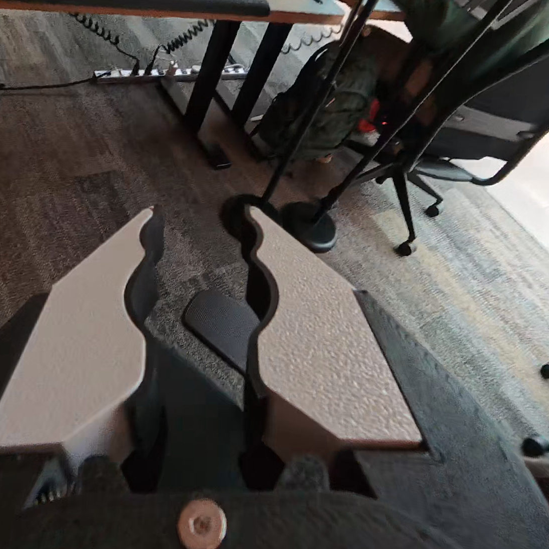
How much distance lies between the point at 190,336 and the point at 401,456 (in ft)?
3.87

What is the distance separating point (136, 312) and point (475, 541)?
68mm

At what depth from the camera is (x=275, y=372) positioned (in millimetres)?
77

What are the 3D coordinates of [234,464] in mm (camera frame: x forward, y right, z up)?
(622, -68, -282)

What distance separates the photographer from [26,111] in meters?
1.34

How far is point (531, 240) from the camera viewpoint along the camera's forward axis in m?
2.40

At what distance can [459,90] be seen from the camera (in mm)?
1416

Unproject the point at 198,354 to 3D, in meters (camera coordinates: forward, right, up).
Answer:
(1.189, -0.239, -0.233)

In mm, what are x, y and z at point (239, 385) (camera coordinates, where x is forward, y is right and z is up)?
(1199, -117, -320)

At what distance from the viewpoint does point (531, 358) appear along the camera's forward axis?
185.5 centimetres

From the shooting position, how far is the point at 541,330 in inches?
78.66

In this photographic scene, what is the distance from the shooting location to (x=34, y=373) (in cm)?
6.9

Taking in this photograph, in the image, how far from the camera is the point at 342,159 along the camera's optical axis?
205.2cm

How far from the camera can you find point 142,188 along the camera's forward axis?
55.28 inches
